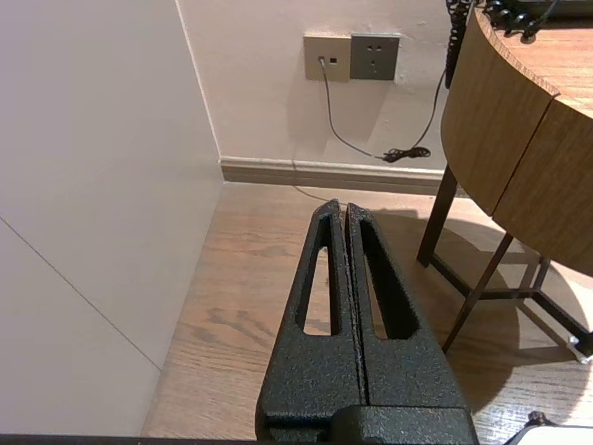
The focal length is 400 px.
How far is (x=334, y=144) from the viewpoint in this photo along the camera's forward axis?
1060mm

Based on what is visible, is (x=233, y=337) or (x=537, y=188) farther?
(x=233, y=337)

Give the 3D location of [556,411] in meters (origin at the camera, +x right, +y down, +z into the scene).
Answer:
(0.494, 0.360, 0.736)

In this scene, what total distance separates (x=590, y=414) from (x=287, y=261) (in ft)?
2.199

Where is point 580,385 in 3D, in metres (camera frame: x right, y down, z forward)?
(0.559, 0.321, 0.762)

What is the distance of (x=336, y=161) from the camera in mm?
1104

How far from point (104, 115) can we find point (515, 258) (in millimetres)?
929

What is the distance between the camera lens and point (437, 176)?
42.80 inches

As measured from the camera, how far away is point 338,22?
2.647 ft

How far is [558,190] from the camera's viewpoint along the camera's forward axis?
0.367 m

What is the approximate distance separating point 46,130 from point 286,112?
59.2 cm

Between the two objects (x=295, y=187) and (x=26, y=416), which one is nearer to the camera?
(x=26, y=416)

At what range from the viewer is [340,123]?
1.004 meters

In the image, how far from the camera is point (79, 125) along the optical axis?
21.81 inches

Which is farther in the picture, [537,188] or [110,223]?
[110,223]

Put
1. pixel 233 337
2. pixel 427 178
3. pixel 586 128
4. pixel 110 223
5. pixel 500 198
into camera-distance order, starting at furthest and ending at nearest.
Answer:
pixel 427 178, pixel 233 337, pixel 110 223, pixel 500 198, pixel 586 128

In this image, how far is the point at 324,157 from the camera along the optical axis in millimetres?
1100

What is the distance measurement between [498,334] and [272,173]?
2.263 ft

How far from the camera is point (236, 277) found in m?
0.926

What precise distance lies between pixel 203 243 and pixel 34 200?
535mm

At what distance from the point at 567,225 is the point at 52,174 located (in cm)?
58.5

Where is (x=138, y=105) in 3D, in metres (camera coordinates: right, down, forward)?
(-0.268, -0.199, 0.691)

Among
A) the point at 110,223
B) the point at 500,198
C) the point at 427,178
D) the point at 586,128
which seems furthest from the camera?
the point at 427,178
